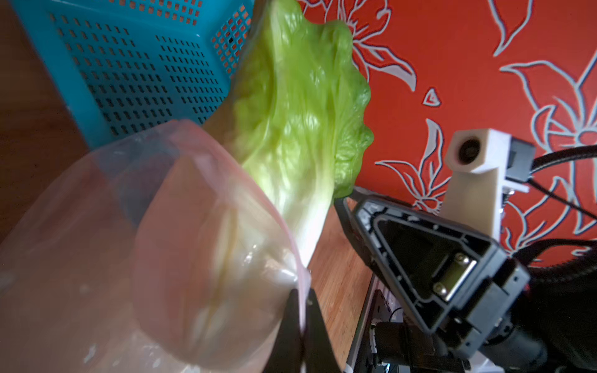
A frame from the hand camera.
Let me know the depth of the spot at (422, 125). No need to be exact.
532 mm
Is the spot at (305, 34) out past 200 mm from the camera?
no
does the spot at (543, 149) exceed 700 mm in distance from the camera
no
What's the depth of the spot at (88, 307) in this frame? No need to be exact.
164 mm
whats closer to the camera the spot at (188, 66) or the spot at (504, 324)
the spot at (504, 324)
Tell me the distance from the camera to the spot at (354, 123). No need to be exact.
133 mm
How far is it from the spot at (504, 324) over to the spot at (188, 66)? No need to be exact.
437 mm
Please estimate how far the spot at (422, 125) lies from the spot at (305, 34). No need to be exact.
523 mm
